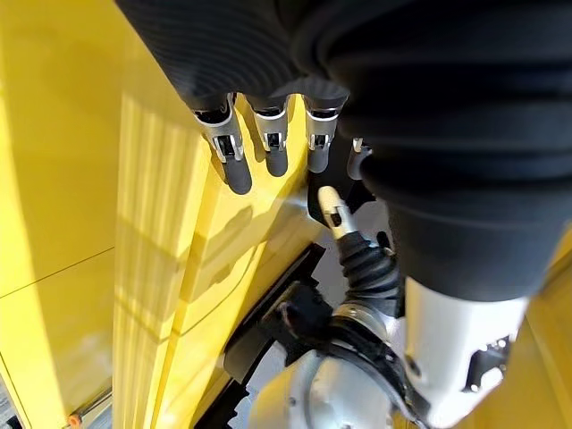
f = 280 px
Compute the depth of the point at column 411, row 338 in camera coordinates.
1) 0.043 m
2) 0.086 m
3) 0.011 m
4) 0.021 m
2)
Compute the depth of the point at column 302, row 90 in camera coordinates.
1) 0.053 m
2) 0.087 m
2)
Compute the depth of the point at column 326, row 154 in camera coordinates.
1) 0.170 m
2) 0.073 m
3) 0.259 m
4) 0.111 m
1)
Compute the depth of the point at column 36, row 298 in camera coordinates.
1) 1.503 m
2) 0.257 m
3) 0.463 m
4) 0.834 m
3)
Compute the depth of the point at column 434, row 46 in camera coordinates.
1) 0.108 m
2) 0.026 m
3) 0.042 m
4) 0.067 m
3)
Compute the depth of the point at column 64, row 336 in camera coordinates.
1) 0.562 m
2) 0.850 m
1)
